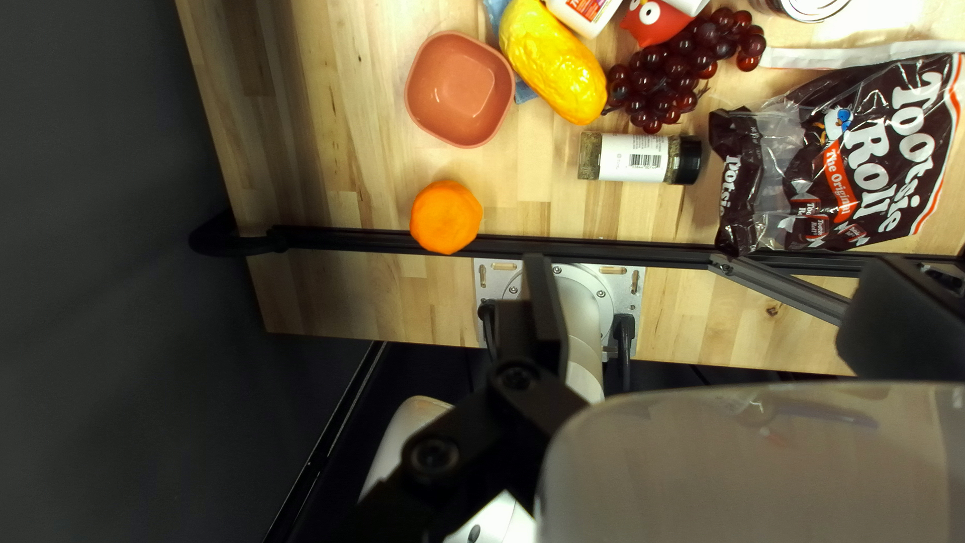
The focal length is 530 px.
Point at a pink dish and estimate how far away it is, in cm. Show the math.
Position in the image: (460, 88)
Edge pixels: (436, 137), (481, 42)
Apparent size = √((481 − 436)² + (137 − 42)²) = 105 px
Physical size ≈ 9.4 cm
Distance = focal length × physical size ÷ apparent size = 530 × 9.4 ÷ 105 = 47.4 cm
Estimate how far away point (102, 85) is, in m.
0.481
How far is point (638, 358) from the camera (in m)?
0.634
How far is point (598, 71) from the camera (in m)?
0.444
